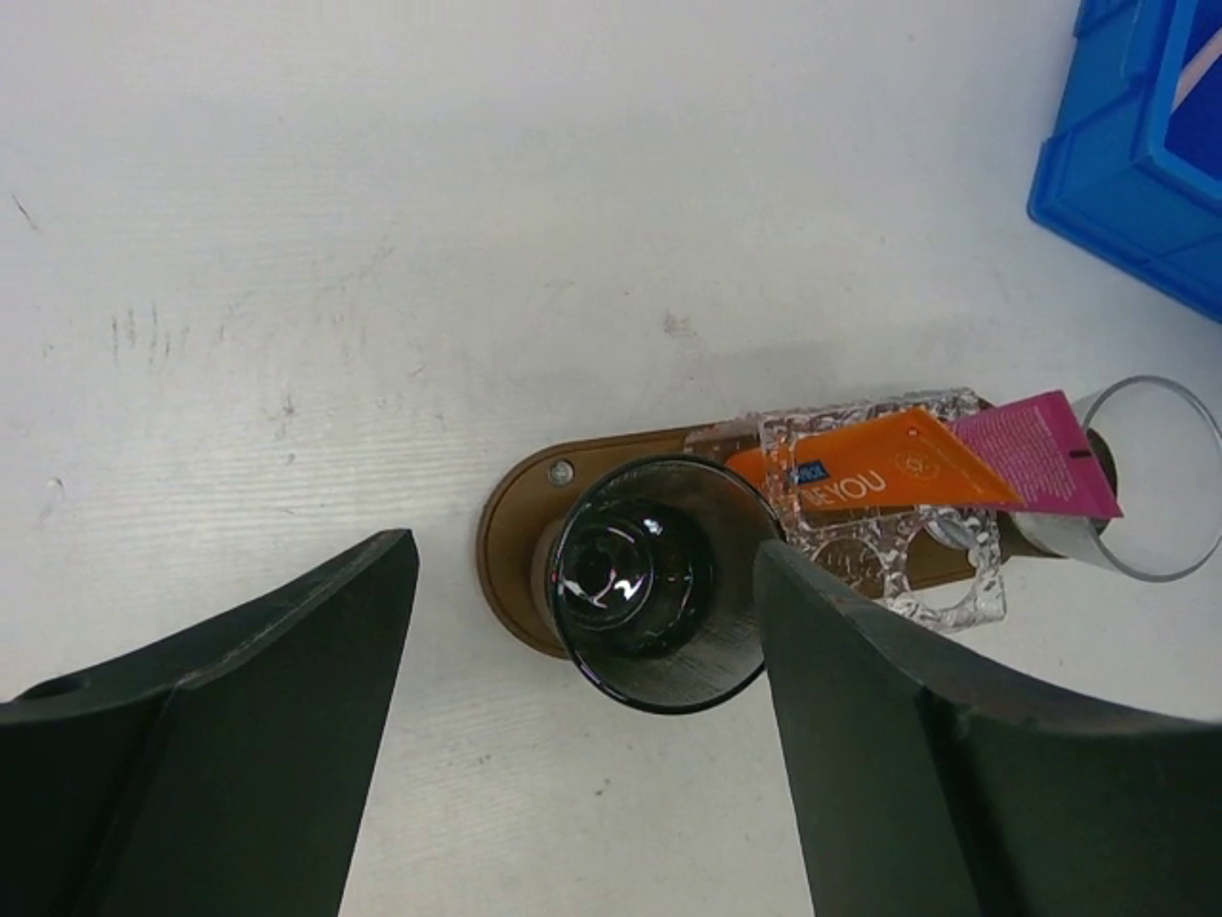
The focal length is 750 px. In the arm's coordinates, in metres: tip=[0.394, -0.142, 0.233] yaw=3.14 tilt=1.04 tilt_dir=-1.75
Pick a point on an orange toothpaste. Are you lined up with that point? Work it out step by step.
Orange toothpaste: at (892, 459)
Going straight down, the gripper lands at: (474, 557)
Offset right in the image ≈ 0.120 m
Offset up in the image ≈ 0.032 m
Image right, in the arm's axes = (cos(yaw), sin(yaw)) = (cos(3.14), sin(3.14)) = (-1.000, 0.002)
Image up, in the arm's axes = (-sin(yaw), cos(yaw)) = (-0.002, -1.000)
Move = offset right × image right + offset up × image up = 0.120 × (-1.000, 0.002) + 0.032 × (-0.002, -1.000) = (-0.120, -0.032) m
Target = tip + move = (0.394, -0.142) + (-0.120, -0.032) = (0.274, -0.174) m
Distance to move = √((-0.120)² + (-0.032)²) = 0.124 m
Lined up (within 0.02 m)? 0.124 ≥ 0.02, so no
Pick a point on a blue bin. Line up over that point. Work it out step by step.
Blue bin: at (1131, 170)
Going straight down, the gripper lands at: (474, 557)
Offset right in the image ≈ 0.337 m
Offset up in the image ≈ 0.210 m
Image right, in the arm's axes = (cos(yaw), sin(yaw)) = (cos(3.14), sin(3.14)) = (-1.000, 0.002)
Image up, in the arm's axes = (-sin(yaw), cos(yaw)) = (-0.002, -1.000)
Move = offset right × image right + offset up × image up = 0.337 × (-1.000, 0.002) + 0.210 × (-0.002, -1.000) = (-0.337, -0.209) m
Target = tip + move = (0.394, -0.142) + (-0.337, -0.209) = (0.057, -0.351) m
Distance to move = √((-0.337)² + (-0.209)²) = 0.397 m
Lined up to begin with (within 0.02 m)? 0.397 ≥ 0.02, so no
